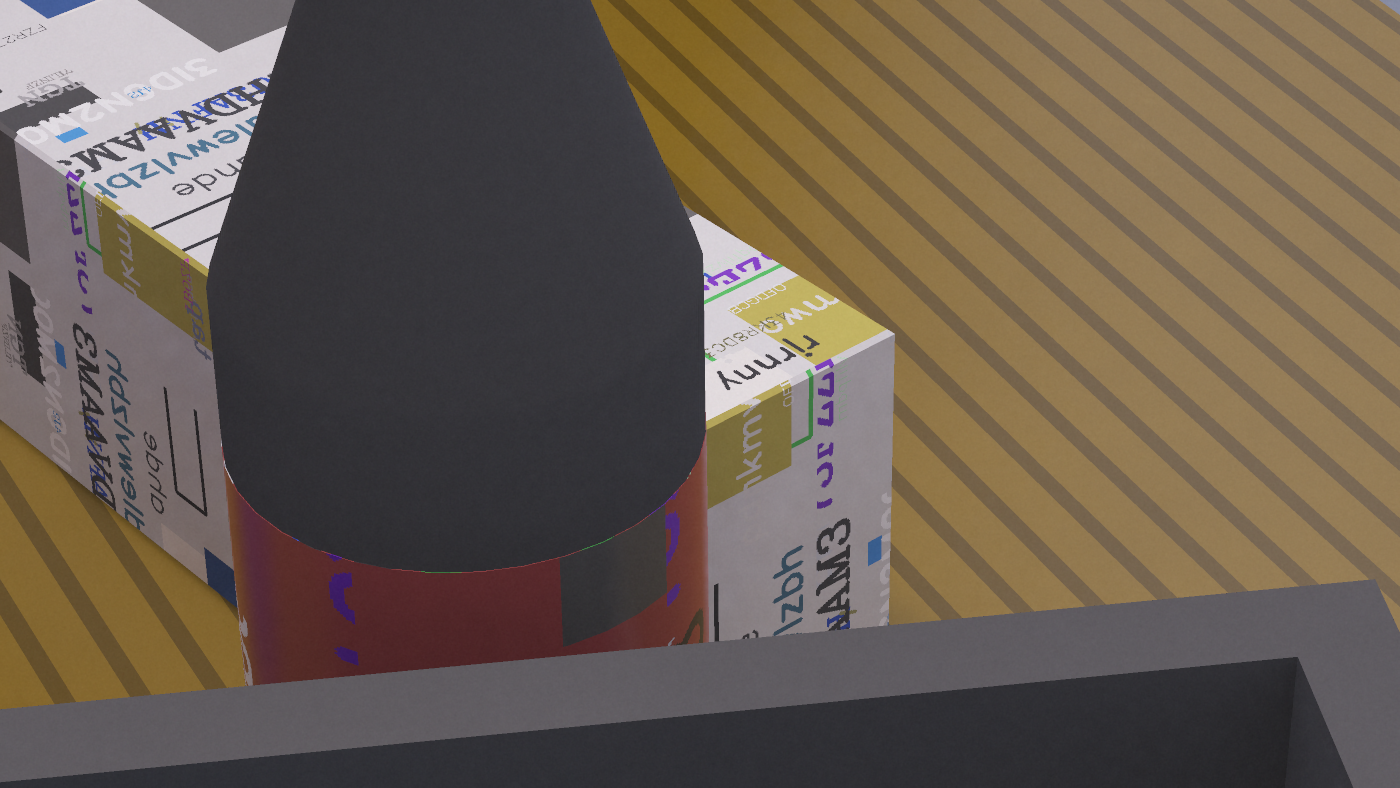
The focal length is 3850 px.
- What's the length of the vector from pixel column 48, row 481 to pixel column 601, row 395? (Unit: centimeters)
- roughly 24 centimetres
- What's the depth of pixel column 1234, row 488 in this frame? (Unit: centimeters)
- roughly 66 centimetres
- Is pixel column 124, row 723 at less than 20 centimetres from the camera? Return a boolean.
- false
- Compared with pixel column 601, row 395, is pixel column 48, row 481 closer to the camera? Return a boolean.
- false
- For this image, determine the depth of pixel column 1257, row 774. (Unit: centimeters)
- roughly 43 centimetres
